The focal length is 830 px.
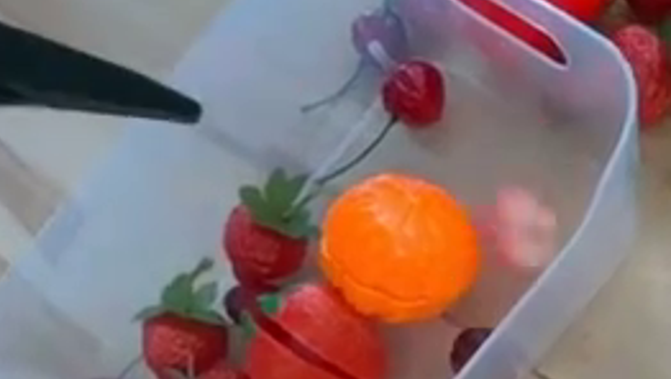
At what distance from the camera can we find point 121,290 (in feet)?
1.053

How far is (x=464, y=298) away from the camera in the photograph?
294mm

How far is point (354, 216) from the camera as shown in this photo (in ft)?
0.886

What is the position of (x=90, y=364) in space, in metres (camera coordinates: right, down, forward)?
(-0.094, 0.069, 0.335)

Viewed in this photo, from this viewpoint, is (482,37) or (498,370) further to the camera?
(482,37)

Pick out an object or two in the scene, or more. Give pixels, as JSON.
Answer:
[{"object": "tub", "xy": [590, 80]}]

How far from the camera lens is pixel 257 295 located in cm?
30.8

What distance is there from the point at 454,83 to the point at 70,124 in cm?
19.7

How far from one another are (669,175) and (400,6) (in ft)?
0.386

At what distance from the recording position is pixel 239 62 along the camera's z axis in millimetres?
301

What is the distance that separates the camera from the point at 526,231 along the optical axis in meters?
0.293

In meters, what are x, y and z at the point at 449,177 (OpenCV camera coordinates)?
(0.044, -0.004, 0.316)

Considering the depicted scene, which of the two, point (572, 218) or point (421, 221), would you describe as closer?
point (421, 221)

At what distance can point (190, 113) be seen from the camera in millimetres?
208

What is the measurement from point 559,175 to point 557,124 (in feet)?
0.068

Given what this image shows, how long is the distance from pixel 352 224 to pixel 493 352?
0.064 meters

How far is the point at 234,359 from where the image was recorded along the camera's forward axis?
310mm

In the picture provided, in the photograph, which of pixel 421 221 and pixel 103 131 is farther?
pixel 103 131
